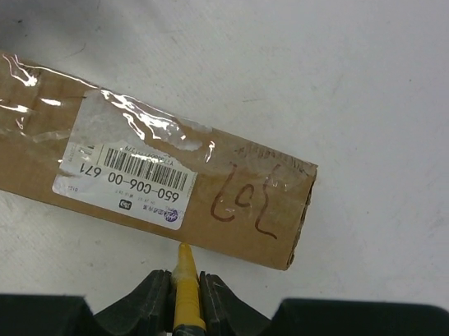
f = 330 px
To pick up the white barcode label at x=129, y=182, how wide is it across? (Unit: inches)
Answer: About 1.4 inches across.
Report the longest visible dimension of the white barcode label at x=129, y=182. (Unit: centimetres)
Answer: It's about 7.1 centimetres long.
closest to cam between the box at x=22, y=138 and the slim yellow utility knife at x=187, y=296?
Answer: The slim yellow utility knife is the nearer one.
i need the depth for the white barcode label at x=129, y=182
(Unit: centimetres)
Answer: About 16.9 centimetres.
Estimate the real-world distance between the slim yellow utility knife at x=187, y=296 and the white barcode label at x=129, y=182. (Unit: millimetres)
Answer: About 81 millimetres apart.
